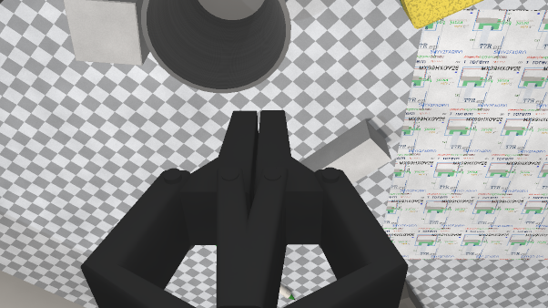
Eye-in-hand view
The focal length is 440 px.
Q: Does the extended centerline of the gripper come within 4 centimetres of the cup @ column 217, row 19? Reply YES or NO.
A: NO
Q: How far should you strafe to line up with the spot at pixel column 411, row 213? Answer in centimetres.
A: To be in line with the spot at pixel column 411, row 213, the fingertips should slide 13.8 centimetres right.
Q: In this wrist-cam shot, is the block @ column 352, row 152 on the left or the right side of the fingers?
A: Compared with the jaws, the block @ column 352, row 152 is off to the right.
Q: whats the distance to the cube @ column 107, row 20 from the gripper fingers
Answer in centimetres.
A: From the fingertips, the distance to the cube @ column 107, row 20 comes to 18.8 centimetres.
